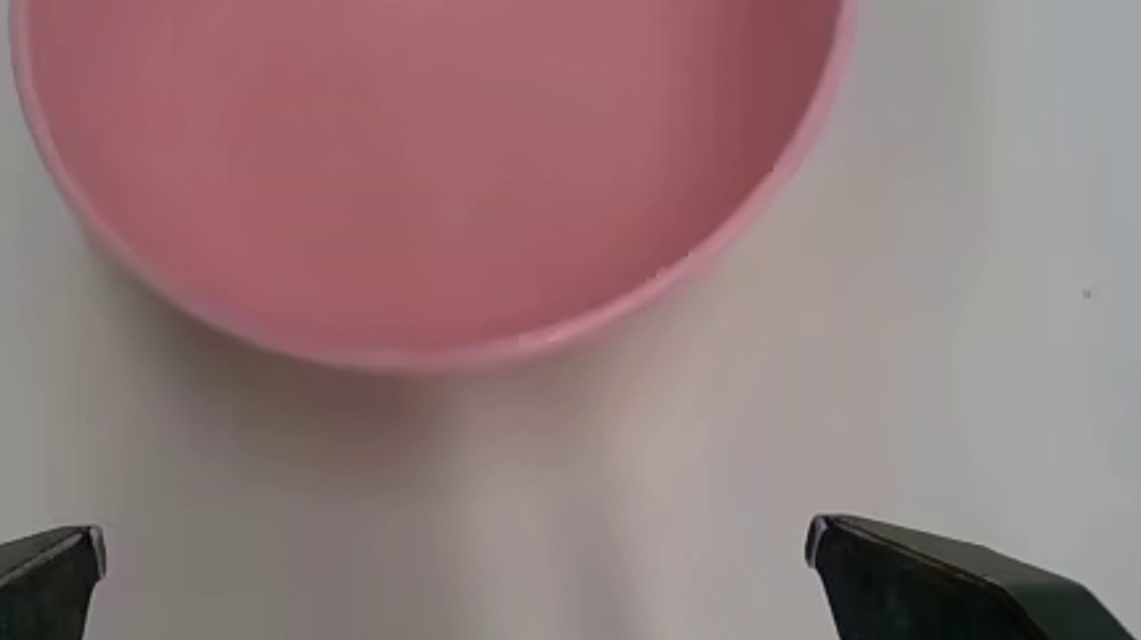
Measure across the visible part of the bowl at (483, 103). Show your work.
True size ≈ 12.8 cm
Edges: (25, 103), (827, 103)
Size in the image = 827 − 25 = 802 px
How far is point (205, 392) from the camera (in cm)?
22.1
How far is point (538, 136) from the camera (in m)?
0.22
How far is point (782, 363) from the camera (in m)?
0.21
